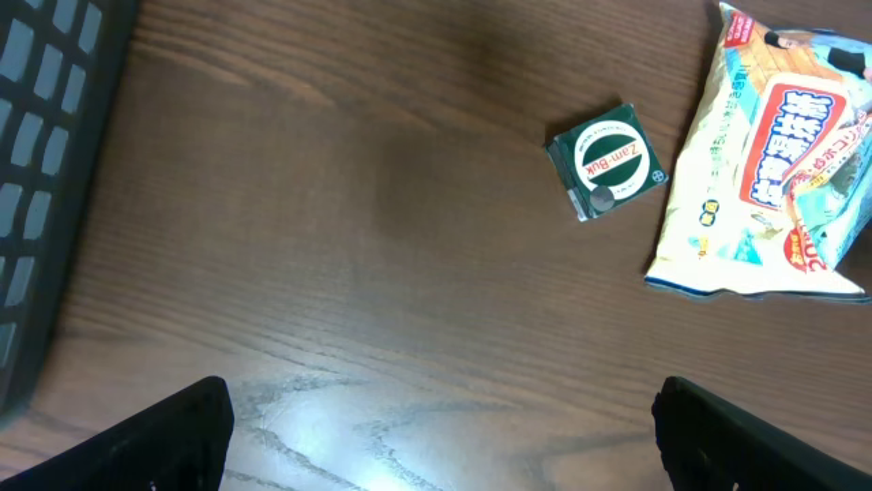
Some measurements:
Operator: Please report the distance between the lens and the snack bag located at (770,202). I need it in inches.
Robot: Along the camera's viewing axis, the snack bag located at (770,202) is 11.6 inches out.
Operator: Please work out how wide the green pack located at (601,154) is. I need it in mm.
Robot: The green pack located at (601,154) is approximately 66 millimetres in width.
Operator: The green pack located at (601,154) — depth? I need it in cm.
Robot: The green pack located at (601,154) lies at roughly 30.4 centimetres from the camera.
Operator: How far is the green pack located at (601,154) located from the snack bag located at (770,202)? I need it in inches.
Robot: The distance of the green pack located at (601,154) from the snack bag located at (770,202) is about 4.6 inches.
